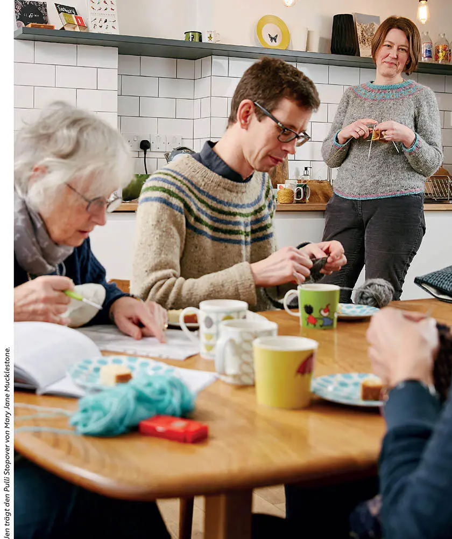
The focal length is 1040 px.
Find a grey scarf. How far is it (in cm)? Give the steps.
Position in the image: (34, 241)
Opposite edges: (14, 190), (50, 272)
Size in pixels = sqrt((50 - 14)^2 + (272 - 190)^2) = 90 px
Real size ≈ 16.2 cm
Depth = focal length * real size / size in pixels = 1040 * 16.2 / 90 = 187.2 cm
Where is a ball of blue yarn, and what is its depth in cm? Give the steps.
Position in the image: (132, 405)
Opposite edges: (70, 421), (188, 389)
Size in pixels = sqrt((188 - 70)^2 + (421 - 389)^2) = 122 px
Real size ≈ 16.4 cm
Depth = focal length * real size / size in pixels = 1040 * 16.4 / 122 = 139.8 cm
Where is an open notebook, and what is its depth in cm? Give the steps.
Position in the image: (61, 354)
Opposite edges: (15, 352), (212, 380)
Size in pixels = sqrt((212 - 15)^2 + (380 - 352)^2) = 199 px
Real size ≈ 30.3 cm
Depth = focal length * real size / size in pixels = 1040 * 30.3 / 199 = 158.4 cm
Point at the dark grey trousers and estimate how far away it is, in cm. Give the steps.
Position in the image: (375, 237)
Opposite edges: (321, 281), (422, 205)
Size in pixels = sqrt((422 - 321)^2 + (281 - 205)^2) = 126 px
Real size ≈ 43.1 cm
Depth = focal length * real size / size in pixels = 1040 * 43.1 / 126 = 355.7 cm
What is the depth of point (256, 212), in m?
2.607
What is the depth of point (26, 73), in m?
4.352
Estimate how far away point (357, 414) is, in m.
1.478
